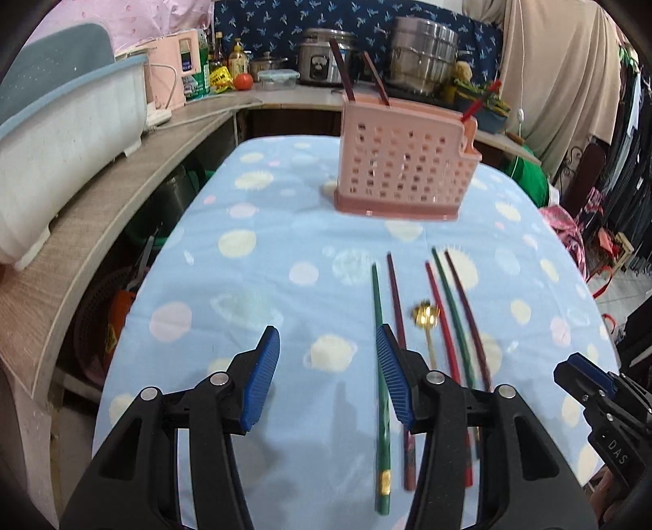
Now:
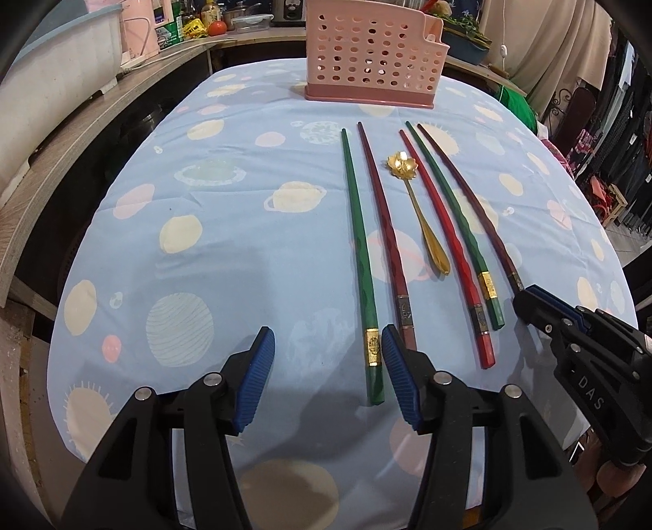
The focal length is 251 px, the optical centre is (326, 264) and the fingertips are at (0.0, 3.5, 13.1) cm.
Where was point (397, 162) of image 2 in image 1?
[422, 318]
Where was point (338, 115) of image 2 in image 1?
[368, 239]
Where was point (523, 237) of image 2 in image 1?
[520, 370]
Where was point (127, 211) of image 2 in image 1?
[166, 333]
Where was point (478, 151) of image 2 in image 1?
[495, 277]
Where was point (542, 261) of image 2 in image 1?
[532, 390]
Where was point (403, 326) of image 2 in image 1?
[408, 466]
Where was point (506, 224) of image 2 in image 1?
[507, 362]
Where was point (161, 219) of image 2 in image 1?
[205, 358]
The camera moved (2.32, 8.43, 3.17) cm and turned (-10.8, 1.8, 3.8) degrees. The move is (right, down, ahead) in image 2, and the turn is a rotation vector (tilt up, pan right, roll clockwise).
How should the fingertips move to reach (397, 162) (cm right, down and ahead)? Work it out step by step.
Same point in image 1: (422, 318)
Lens distortion: too large to triangulate
Estimated depth ≈ 19.4 cm
Right of the camera ≈ 6.0 cm
Down from the camera ≈ -8.6 cm
Offset = (right, down, depth) - fingertips = (6.0, -8.6, 19.4) - (0.0, 3.5, 13.1) = (6.0, -12.1, 6.3) cm
Between the fingers? no
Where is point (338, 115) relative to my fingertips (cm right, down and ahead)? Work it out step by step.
Same point in image 1: (368, 239)
Lens distortion: too large to triangulate
Estimated depth ≈ 24.8 cm
Right of the camera ≈ 1.3 cm
Down from the camera ≈ -16.9 cm
Offset = (right, down, depth) - fingertips = (1.3, -16.9, 24.8) - (0.0, 3.5, 13.1) = (1.3, -20.4, 11.7) cm
Between the fingers? no
